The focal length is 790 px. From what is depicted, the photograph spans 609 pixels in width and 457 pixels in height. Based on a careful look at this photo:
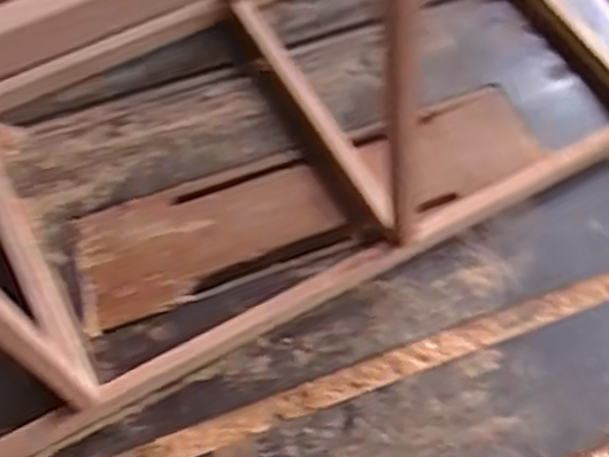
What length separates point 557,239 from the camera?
2.388 ft

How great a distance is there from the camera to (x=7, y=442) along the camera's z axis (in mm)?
664

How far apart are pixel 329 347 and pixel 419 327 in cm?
8.3

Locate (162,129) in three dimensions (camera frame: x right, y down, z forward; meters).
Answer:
(-0.141, -0.100, 0.847)

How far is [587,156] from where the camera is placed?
74.8 centimetres

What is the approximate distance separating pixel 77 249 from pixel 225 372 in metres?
0.20

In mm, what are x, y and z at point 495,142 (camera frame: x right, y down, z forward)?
(201, -90, 820)

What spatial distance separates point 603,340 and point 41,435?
48.0 centimetres

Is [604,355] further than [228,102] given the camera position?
No

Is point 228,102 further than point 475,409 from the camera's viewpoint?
Yes

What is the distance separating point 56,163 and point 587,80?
0.56m

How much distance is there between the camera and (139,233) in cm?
78.6

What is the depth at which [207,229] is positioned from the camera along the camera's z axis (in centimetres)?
78.0

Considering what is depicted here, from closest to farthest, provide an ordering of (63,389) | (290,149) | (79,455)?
(63,389) < (79,455) < (290,149)

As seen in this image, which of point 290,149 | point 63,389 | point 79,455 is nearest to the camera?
point 63,389

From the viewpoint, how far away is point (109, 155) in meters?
0.84

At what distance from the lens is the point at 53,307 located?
0.73 m

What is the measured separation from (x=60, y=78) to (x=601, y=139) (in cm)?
55.9

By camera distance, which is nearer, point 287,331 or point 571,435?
point 571,435

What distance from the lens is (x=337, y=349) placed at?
69.6 cm

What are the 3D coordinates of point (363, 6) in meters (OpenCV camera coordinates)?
(0.069, -0.248, 0.905)

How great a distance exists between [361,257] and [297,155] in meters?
0.15

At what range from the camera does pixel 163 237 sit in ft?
2.56
